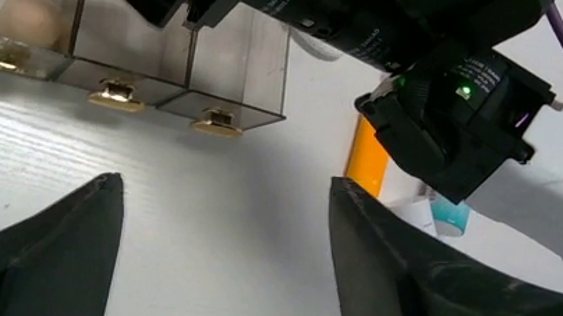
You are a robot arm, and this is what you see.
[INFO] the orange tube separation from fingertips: 14.6 inches
